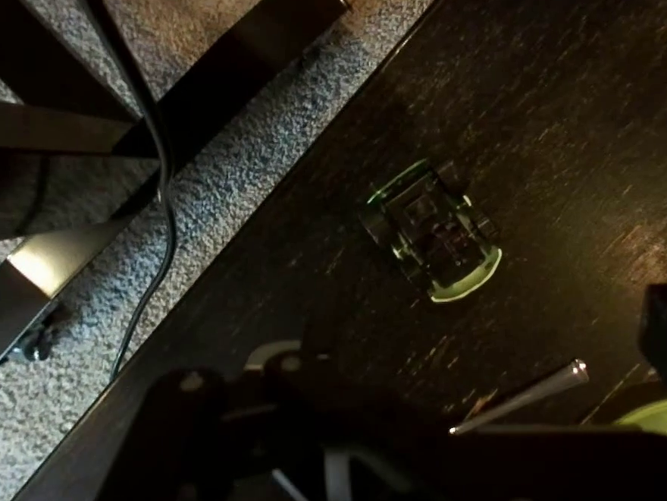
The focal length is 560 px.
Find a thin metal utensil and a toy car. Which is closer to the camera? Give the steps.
Thin metal utensil: at (524, 398), depth ≈ 38.8 cm
Toy car: at (436, 237), depth ≈ 35.1 cm
Compare the depths: 35.1 < 38.8
Closer to the camera: toy car
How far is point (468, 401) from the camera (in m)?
0.389
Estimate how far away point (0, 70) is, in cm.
63.0
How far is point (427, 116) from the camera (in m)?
0.363
